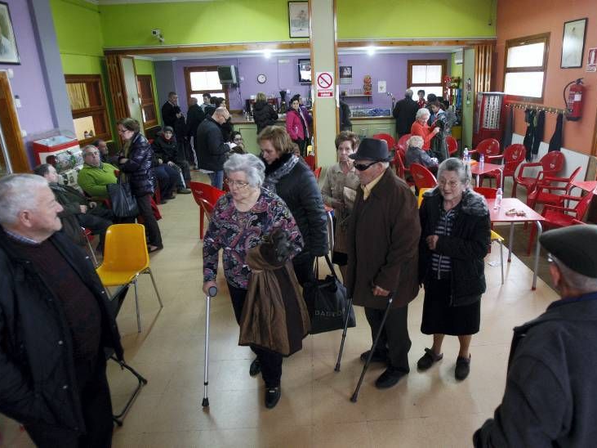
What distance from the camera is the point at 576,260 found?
114 cm

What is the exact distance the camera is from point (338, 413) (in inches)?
101

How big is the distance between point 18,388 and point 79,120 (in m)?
7.69

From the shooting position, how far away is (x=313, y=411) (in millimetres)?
2596

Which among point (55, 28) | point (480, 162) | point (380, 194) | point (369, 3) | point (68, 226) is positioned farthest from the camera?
point (369, 3)

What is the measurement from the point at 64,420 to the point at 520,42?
29.4 ft

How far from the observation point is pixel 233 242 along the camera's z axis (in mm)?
2339

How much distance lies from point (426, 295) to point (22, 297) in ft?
6.94

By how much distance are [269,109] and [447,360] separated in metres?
7.20

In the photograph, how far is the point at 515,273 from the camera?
4167 millimetres

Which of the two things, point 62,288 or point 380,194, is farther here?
point 380,194

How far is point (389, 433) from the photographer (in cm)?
239

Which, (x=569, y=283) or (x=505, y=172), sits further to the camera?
(x=505, y=172)

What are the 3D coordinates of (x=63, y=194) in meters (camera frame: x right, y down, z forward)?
(-2.23, -0.28, 4.08)

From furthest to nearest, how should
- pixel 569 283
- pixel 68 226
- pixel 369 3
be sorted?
pixel 369 3 → pixel 68 226 → pixel 569 283

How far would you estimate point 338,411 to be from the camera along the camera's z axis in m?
2.58

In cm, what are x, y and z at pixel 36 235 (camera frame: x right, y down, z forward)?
(-109, 5, 179)

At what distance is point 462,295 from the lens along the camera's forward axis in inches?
95.9

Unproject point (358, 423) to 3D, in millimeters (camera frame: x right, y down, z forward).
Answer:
(351, 1168, 2485)

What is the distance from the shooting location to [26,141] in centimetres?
570

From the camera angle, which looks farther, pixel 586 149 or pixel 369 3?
pixel 369 3

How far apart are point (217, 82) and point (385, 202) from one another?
37.5 feet

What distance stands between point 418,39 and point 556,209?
18.1 feet
